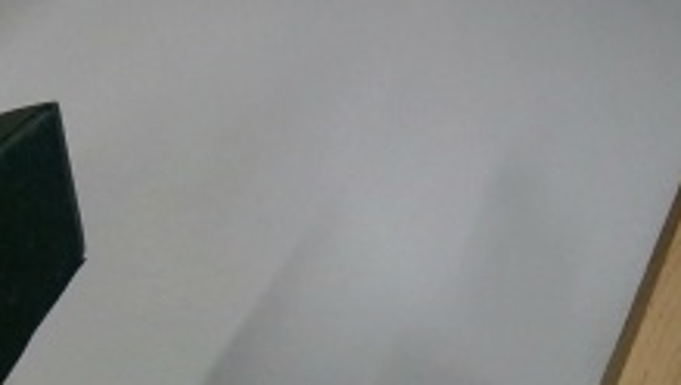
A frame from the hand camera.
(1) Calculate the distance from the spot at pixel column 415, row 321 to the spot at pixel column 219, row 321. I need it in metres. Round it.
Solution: 0.04 m
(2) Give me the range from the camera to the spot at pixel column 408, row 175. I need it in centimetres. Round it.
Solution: 16 cm
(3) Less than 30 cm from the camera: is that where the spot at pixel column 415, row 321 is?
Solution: yes
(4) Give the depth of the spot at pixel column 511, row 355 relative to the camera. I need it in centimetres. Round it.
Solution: 13 cm
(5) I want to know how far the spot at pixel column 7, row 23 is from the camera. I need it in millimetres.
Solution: 186 mm
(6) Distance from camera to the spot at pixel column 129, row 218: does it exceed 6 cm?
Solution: yes
